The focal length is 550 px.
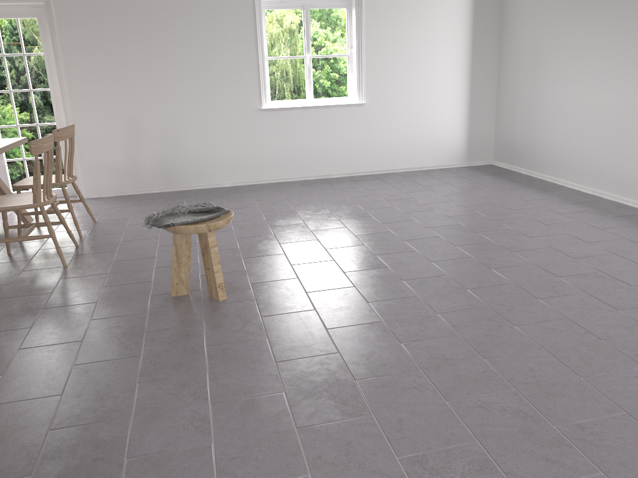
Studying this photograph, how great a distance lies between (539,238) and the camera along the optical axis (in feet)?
13.5

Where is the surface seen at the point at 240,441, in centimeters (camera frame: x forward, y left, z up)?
(200, 29, -73)

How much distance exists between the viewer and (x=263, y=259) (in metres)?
3.91

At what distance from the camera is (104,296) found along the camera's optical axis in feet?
11.0

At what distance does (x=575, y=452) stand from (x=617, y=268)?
196cm

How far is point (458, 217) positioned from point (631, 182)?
5.23 feet

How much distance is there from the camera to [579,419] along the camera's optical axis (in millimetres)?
2047

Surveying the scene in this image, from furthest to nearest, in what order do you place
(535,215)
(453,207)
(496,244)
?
(453,207) > (535,215) > (496,244)

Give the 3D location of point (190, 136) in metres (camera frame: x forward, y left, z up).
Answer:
(6.15, 1.43, 1.14)

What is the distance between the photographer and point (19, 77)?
5798 millimetres

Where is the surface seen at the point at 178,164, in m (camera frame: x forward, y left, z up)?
(6.21, 1.58, 0.84)

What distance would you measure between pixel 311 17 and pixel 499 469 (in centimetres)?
559

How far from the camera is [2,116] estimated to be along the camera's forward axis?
587cm

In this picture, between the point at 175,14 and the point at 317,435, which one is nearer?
the point at 317,435

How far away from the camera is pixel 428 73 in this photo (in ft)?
21.5

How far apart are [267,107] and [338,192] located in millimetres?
1331

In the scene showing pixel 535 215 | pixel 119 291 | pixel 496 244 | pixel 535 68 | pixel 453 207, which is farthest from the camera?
pixel 535 68

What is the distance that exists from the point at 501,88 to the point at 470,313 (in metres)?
4.62

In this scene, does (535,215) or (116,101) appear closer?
(535,215)

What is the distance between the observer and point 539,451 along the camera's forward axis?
6.20 ft

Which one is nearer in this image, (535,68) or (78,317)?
(78,317)

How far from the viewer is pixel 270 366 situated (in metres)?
2.50

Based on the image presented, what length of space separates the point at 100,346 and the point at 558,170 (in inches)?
194
